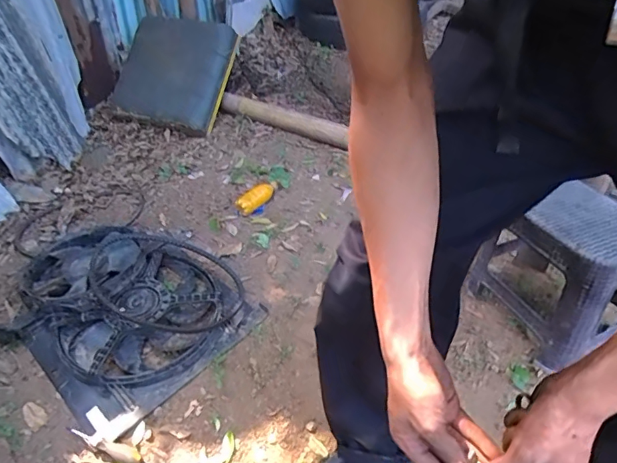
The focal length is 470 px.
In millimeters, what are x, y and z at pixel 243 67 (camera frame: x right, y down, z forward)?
(-325, -811, 2334)

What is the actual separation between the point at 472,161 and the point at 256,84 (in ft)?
6.246

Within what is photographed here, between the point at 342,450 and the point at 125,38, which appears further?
the point at 125,38

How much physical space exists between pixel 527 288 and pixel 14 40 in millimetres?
1699

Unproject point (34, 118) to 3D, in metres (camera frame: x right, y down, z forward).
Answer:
(-0.972, -0.401, 1.630)

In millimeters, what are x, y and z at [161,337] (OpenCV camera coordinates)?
(-351, 253, 1103)

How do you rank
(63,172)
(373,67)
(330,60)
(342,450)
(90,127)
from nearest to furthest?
(373,67) < (342,450) < (63,172) < (90,127) < (330,60)

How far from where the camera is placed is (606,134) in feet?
1.515

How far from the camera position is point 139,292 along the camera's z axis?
1158mm

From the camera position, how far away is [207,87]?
1.855 metres

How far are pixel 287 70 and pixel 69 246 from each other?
4.845 ft

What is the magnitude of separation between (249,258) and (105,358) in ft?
1.576

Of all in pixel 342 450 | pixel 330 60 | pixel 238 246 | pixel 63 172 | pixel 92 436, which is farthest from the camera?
pixel 330 60

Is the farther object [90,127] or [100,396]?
[90,127]

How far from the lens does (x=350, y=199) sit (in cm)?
156.5

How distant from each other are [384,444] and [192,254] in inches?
31.09

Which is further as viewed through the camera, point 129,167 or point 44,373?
point 129,167

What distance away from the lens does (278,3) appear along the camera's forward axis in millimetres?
2670

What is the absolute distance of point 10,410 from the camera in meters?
0.974

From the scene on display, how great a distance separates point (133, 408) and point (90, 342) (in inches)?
8.78

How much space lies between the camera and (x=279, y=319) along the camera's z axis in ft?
3.889

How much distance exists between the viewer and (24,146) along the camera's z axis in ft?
5.334

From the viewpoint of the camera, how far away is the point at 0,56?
1.423 m
